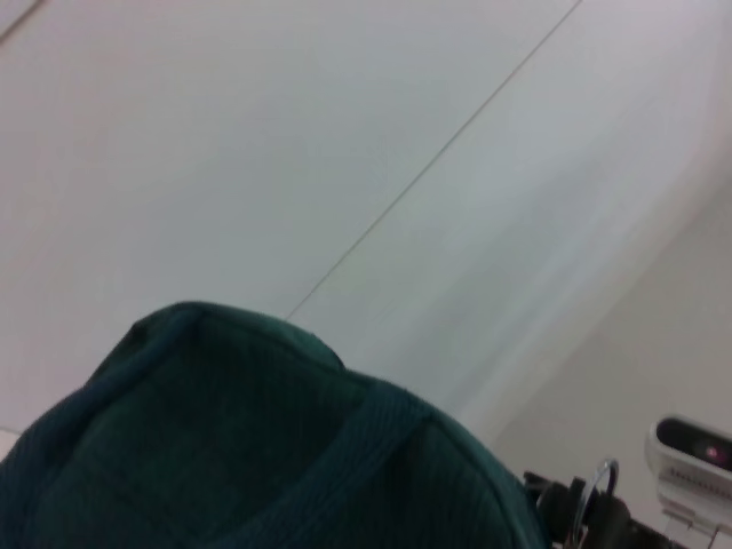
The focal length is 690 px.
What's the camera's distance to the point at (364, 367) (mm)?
~818 mm
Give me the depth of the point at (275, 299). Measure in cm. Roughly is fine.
~61 cm
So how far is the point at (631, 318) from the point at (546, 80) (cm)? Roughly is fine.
~101 cm
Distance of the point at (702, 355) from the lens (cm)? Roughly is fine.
~155 cm
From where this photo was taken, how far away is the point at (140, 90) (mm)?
~402 mm
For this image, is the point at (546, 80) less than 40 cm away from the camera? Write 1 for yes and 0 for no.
0
